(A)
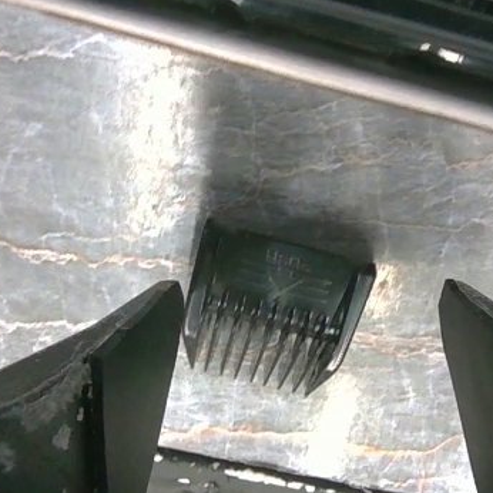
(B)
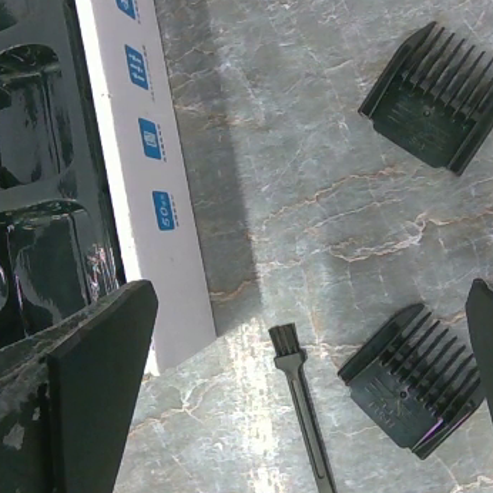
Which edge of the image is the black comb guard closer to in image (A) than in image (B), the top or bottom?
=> Bottom.
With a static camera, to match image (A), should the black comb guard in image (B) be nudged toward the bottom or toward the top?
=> Toward the bottom.
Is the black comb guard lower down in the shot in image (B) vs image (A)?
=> No.
